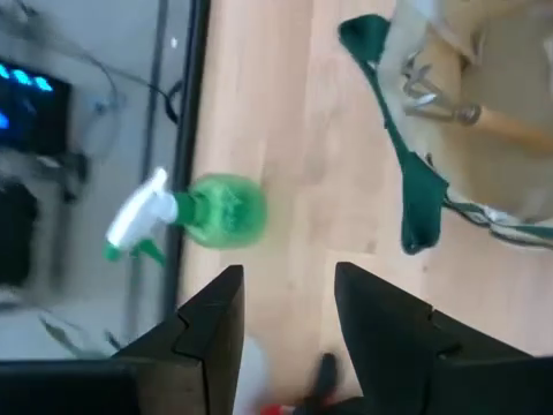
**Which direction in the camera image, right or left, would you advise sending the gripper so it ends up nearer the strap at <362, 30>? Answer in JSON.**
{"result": "right"}

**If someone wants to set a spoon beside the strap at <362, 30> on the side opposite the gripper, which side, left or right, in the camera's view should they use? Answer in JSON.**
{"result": "right"}

